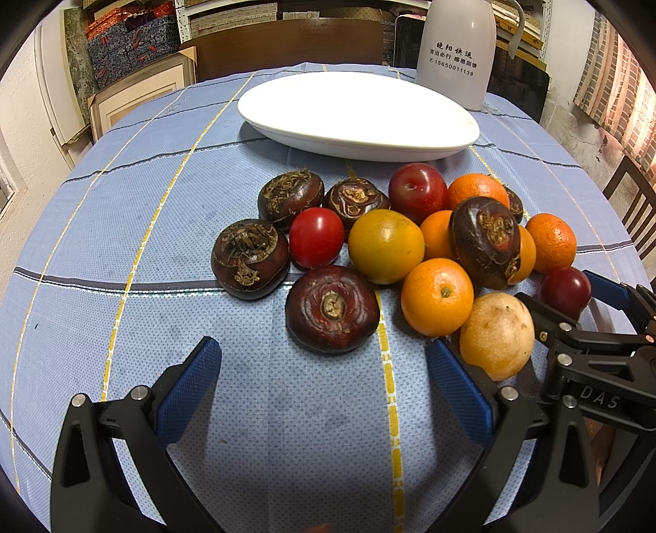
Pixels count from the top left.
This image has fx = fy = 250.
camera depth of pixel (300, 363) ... 110 mm
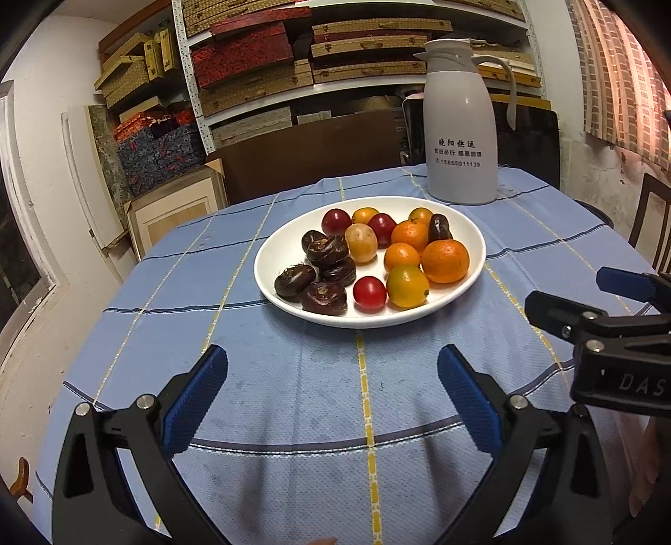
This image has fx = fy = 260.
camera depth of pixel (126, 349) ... 249 mm
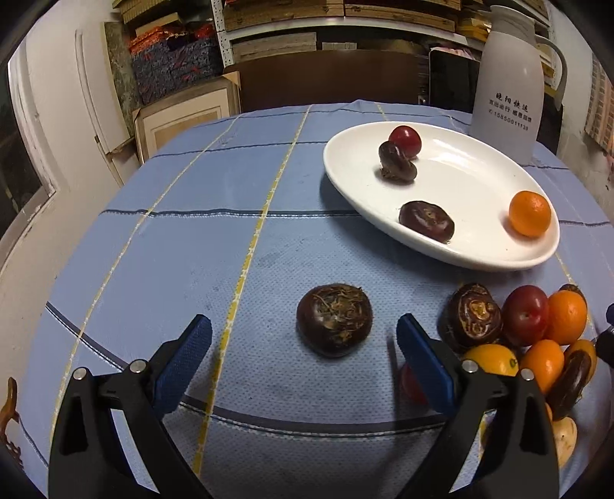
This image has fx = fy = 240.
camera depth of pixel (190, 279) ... 170 mm
